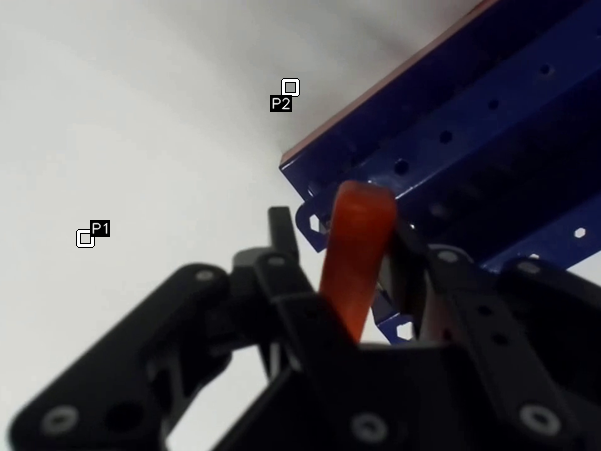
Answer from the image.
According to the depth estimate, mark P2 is 24.4cm from the camera.
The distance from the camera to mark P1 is 28.1cm.
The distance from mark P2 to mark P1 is 15.7cm.
